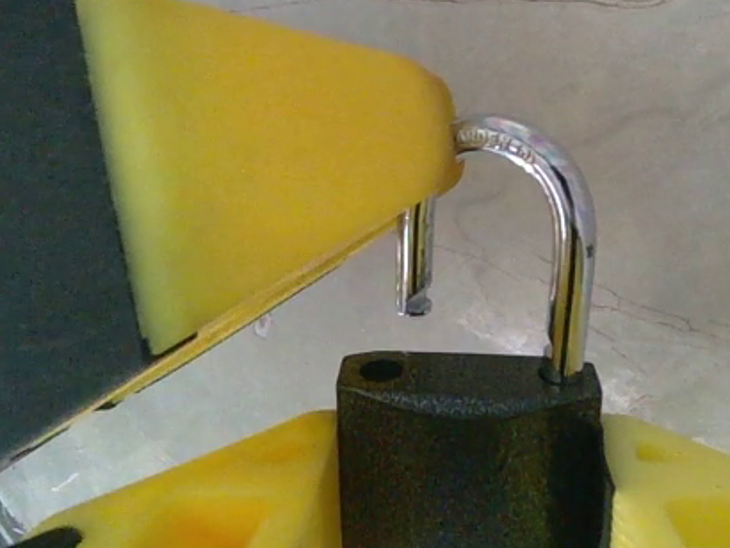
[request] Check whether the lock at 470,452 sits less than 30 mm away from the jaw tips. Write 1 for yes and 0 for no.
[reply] 1
